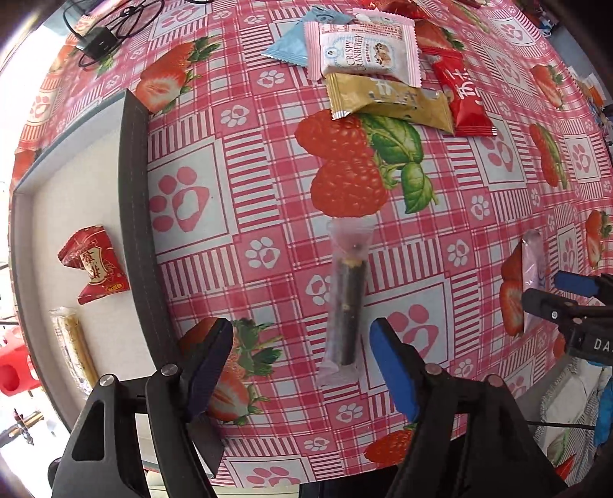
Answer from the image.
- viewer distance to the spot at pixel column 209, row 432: 191 millimeters
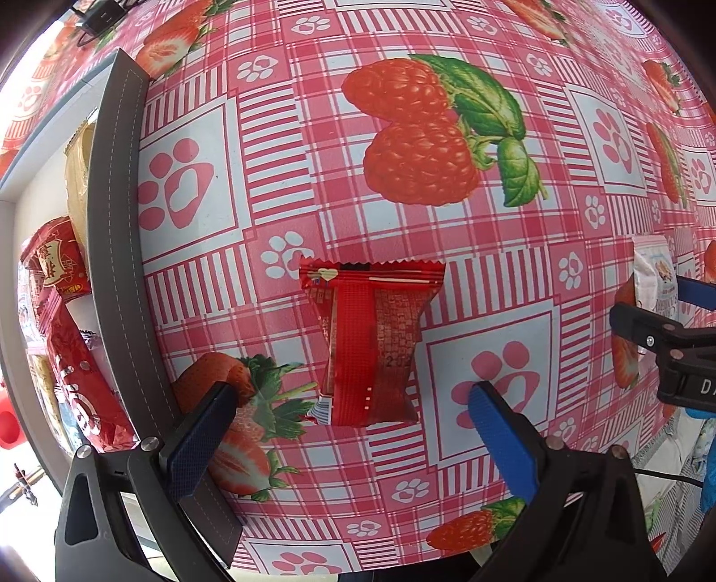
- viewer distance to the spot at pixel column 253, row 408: 135 millimeters
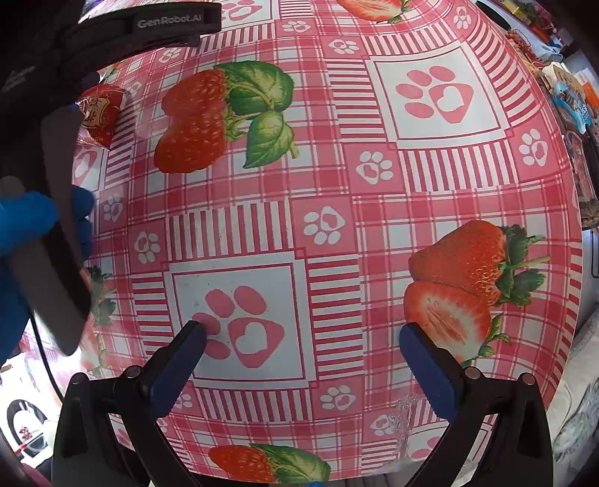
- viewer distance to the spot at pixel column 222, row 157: 125 millimeters
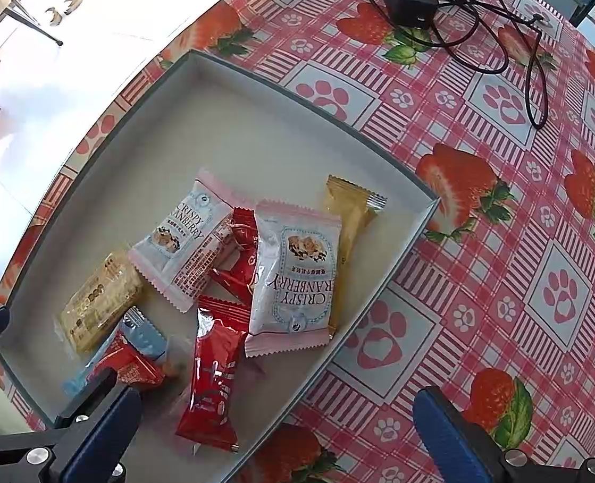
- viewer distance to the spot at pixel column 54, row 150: 842 millimeters
